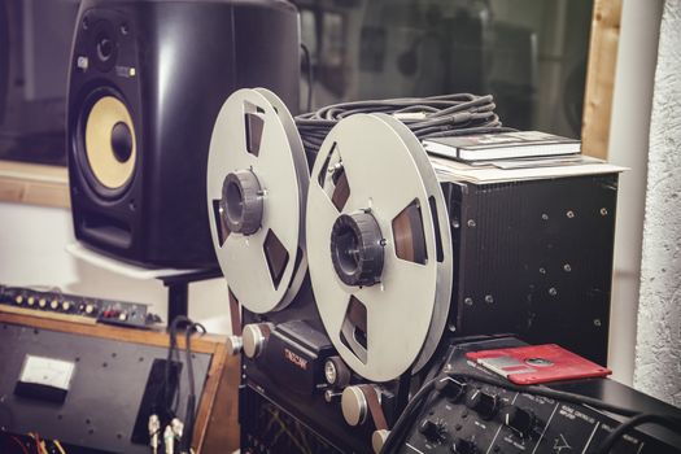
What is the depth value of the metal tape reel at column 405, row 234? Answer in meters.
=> Close to 1.448 meters.
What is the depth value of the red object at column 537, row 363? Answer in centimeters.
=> Somewhere near 140.8 centimeters.
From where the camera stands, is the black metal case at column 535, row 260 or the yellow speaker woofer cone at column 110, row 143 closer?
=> The black metal case is nearer.
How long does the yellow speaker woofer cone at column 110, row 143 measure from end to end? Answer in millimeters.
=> My estimate is 133 millimeters.
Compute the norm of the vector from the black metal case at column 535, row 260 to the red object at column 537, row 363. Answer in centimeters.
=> Somewhere around 12.9 centimeters.
